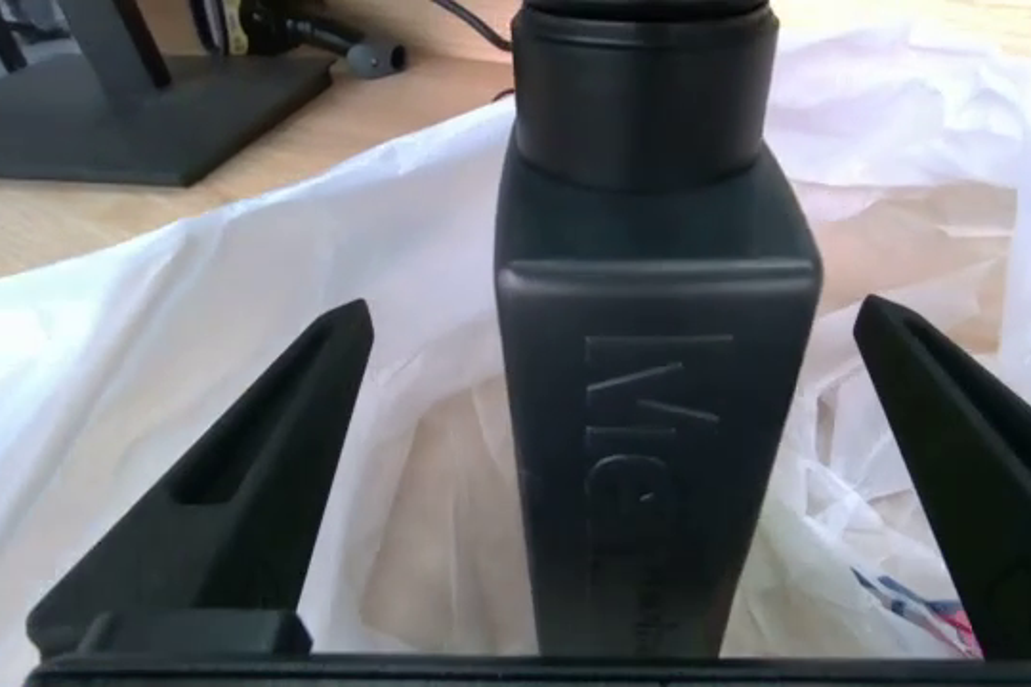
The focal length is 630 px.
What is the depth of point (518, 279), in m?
0.068
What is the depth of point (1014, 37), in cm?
30.7
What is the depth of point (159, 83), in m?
0.399
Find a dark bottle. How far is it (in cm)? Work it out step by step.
Position in the image: (657, 260)
Opposite edges: (501, 328), (808, 328)
Span in pixels = 808 - 501 = 307 px
Actual span ≈ 3.4 cm
Depth = focal length · actual span / span in pixels = 630 · 3.4 / 307 = 7.0 cm
